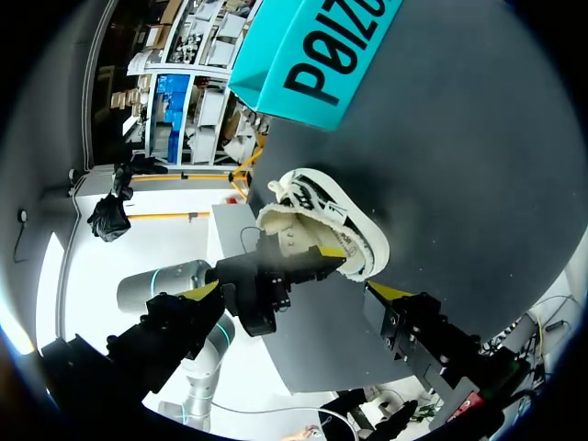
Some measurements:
**Question:** which is nearer, the spot at <314, 111> or the shoe located at <335, 224>
Options: the shoe located at <335, 224> | the spot at <314, 111>
**Answer:** the shoe located at <335, 224>

**Question:** Tell me how far into the scene the shoebox located at <322, 56> sits, measured from the camera.
Options: 63 centimetres | 12 centimetres | 36 centimetres | 20 centimetres
**Answer:** 20 centimetres

**Question:** Give an estimate of the distance between the shoebox located at <322, 56> and the shoe located at <335, 224>.
Options: 13 centimetres | 24 centimetres | 4 centimetres | 7 centimetres
**Answer:** 24 centimetres

**Question:** Please determine how far apart the spot at <314, 111> and the spot at <265, 178> are.
Options: 45 centimetres | 32 centimetres
**Answer:** 32 centimetres

**Question:** Please compare the spot at <339, 96> and the spot at <185, 124> and say which is nearer to the camera.
Options: the spot at <185, 124> | the spot at <339, 96>
**Answer:** the spot at <339, 96>

